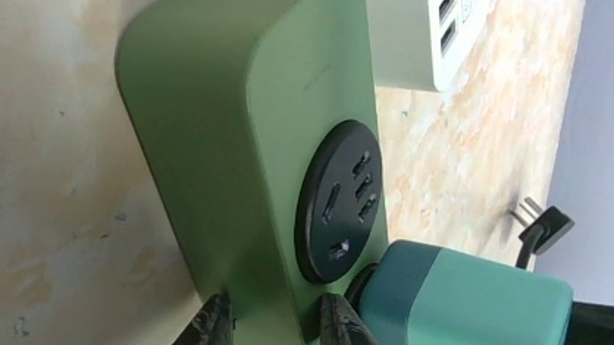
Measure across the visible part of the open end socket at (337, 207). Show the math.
Actual size ≈ 3.5 cm
Opposite edges: (324, 284), (353, 120)
Size in the image = √((353 - 324)² + (284 - 120)²) = 167 px
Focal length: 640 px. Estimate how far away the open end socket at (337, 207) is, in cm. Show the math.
Depth = focal length × actual size / size in the image = 640 × 3.5 / 167 = 13.4 cm
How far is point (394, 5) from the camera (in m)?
0.159
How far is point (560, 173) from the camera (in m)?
0.664
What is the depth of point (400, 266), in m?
0.156
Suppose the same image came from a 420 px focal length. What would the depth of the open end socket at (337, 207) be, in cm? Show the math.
Depth = focal length × actual size / size in the image = 420 × 3.5 / 167 = 8.8 cm
